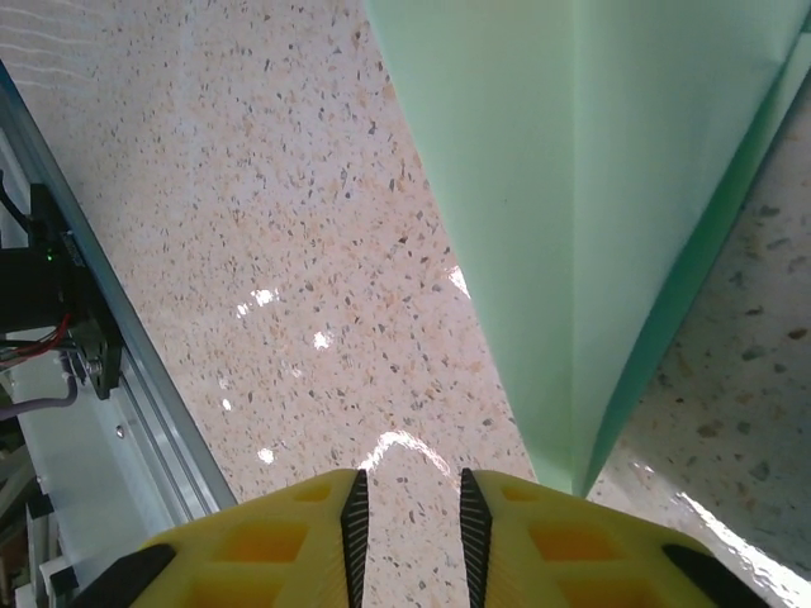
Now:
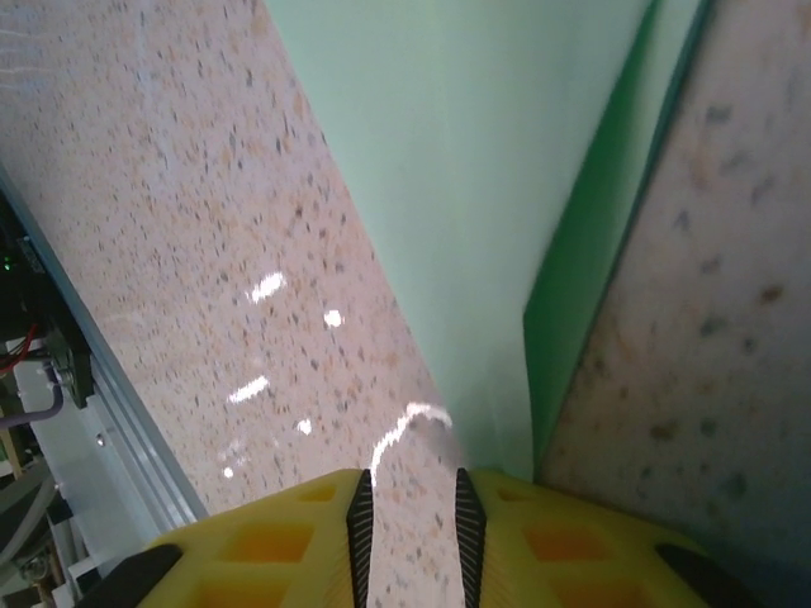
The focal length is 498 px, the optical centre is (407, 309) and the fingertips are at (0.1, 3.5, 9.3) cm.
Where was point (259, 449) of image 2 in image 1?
[315, 442]
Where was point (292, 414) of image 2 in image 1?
[361, 411]
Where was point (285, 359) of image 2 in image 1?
[363, 361]
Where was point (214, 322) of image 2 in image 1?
[289, 325]
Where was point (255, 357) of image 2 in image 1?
[329, 359]
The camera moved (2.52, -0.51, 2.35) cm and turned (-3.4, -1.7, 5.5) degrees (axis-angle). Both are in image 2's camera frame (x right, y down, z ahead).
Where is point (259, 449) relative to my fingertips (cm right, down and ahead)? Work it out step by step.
Same point in image 1: (315, 442)
Lens distortion: small
With the camera's turn undone = (315, 442) rotated by (3.4, 1.7, -5.5) degrees = (343, 418)
Shift in x = 343 − 259 = 84 px
Pixels from centre = 343 − 407 = -64 px
Depth = (focal length × move right − pixels from centre × move ahead) ÷ shift = (498 × 2.52 − (-64) × 2.35) ÷ 84 = (1254.96 − (-150.4)) ÷ 84 = 1405.36 ÷ 84 = 16.7 cm
Right of the camera = (x − centre x) × depth ÷ focal length = (259 − 407) × 16.7 ÷ 498 = -5.0 cm
Down from the camera = (y − centre y) × depth ÷ focal length = (449 − 309) × 16.7 ÷ 498 = 4.7 cm
From the fingertips = (right, down, depth) − fingertips = (-5.0, 4.7, 16.7) − (0.1, 3.5, 9.3) = (-5.1, 1.2, 7.4) cm
Would the fingertips close on that exact spot? no
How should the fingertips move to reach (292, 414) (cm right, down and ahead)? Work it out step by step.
Same point in image 1: (361, 411)
Lens distortion: small
With the camera's turn undone = (361, 411) rotated by (3.4, 1.7, -5.5) degrees = (385, 384)
Shift in x = 385 − 292 = 93 px
Pixels from centre = 385 − 407 = -22 px
Depth = (focal length × move right − pixels from centre × move ahead) ÷ shift = (498 × 2.52 − (-22) × 2.35) ÷ 93 = (1254.96 − (-51.7)) ÷ 93 = 1306.66 ÷ 93 = 14.1 cm
Right of the camera = (x − centre x) × depth ÷ focal length = (292 − 407) × 14.1 ÷ 498 = -3.3 cm
Down from the camera = (y − centre y) × depth ÷ focal length = (414 − 309) × 14.1 ÷ 498 = 3.0 cm
From the fingertips = (right, down, depth) − fingertips = (-3.3, 3.0, 14.1) − (0.1, 3.5, 9.3) = (-3.4, -0.5, 4.8) cm
Would the fingertips close on that exact spot? no
